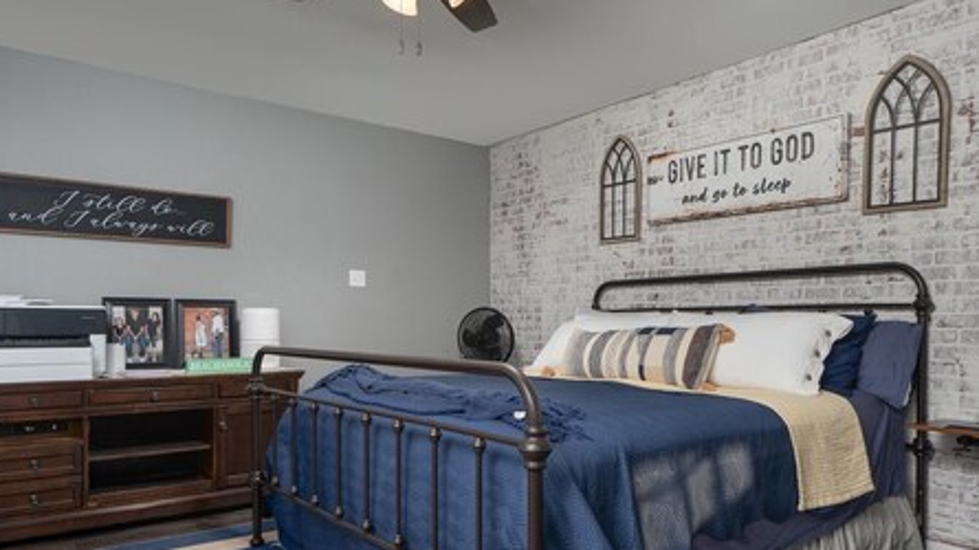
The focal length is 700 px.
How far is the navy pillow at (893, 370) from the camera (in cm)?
293.9
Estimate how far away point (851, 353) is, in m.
2.992
